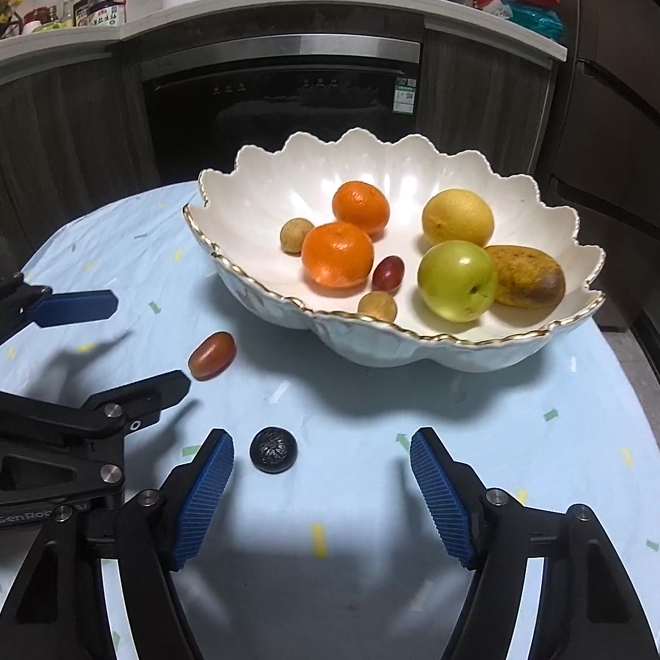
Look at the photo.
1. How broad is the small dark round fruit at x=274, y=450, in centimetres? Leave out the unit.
2.2
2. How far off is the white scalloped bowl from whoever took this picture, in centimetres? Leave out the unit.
24.5
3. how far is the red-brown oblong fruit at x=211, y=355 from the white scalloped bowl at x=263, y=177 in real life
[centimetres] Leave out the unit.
17.0
